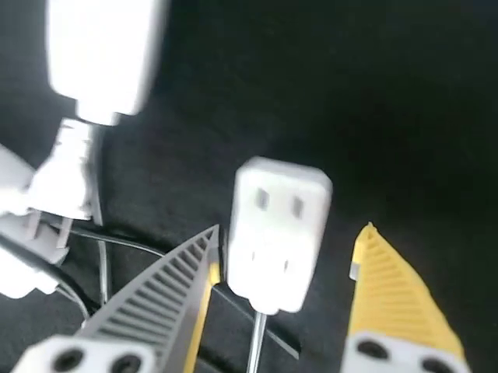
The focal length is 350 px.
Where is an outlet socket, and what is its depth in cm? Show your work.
Position in the image: (272, 249)
Edges: (259, 311), (288, 163)
Apparent size = sqrt((288 - 259)^2 + (311 - 163)^2) = 151 px
Physical size ≈ 6.0 cm
Depth = focal length * physical size / apparent size = 350 * 6.0 / 151 = 13.9 cm
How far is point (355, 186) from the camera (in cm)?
13.6
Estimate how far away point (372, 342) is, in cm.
7.5
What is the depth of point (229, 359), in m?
0.17
